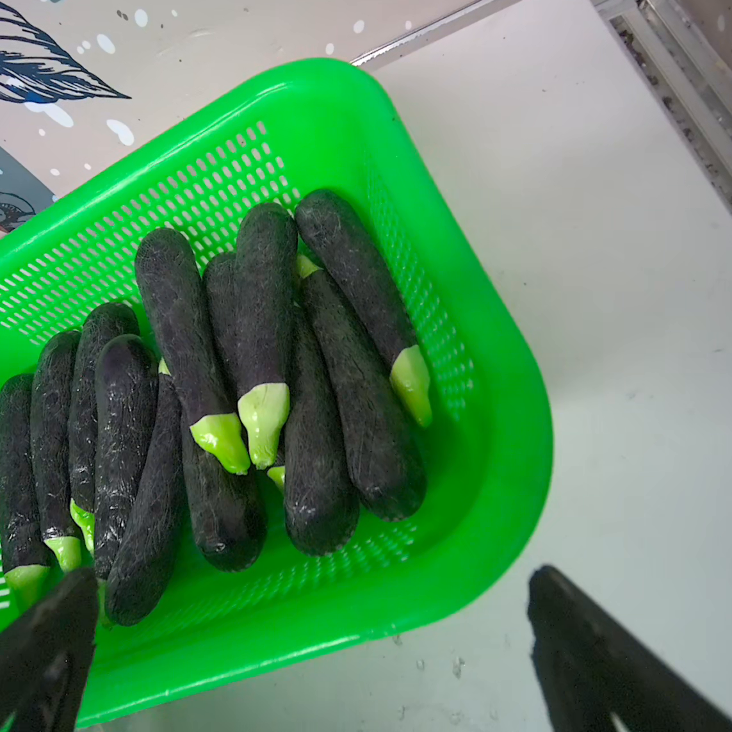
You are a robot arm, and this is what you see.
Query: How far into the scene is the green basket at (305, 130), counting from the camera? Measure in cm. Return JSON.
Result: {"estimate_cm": 26.2}
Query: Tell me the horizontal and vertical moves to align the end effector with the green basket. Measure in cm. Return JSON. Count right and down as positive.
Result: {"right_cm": -0.7, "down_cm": -7.9}
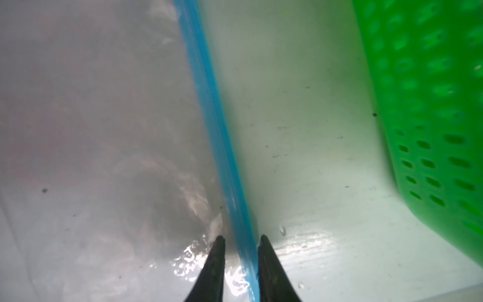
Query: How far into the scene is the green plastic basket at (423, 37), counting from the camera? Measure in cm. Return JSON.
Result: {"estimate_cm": 5.5}
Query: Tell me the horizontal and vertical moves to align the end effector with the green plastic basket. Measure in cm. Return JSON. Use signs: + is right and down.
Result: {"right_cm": 6.0, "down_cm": -9.3}
